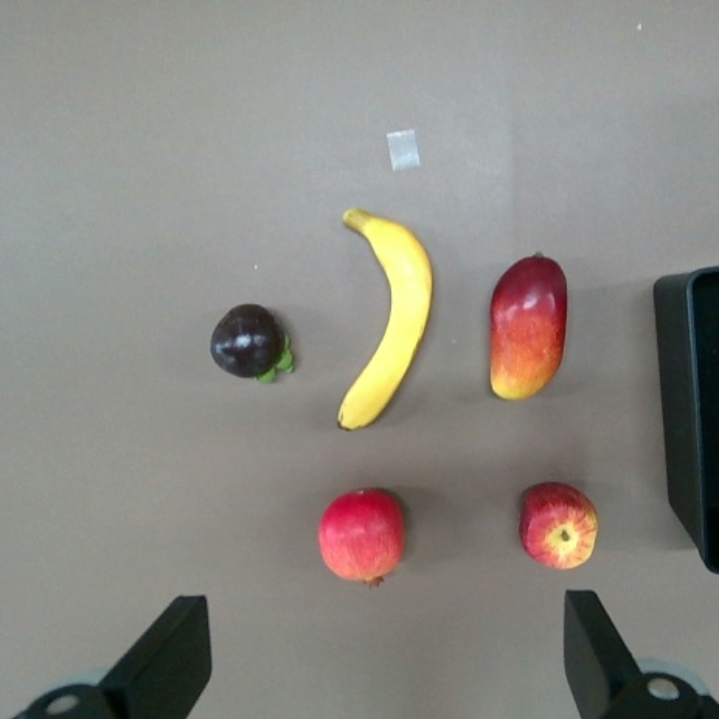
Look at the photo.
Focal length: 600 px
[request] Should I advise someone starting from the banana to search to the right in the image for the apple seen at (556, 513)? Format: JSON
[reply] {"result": "yes"}
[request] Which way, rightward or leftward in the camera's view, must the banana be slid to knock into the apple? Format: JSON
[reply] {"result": "rightward"}
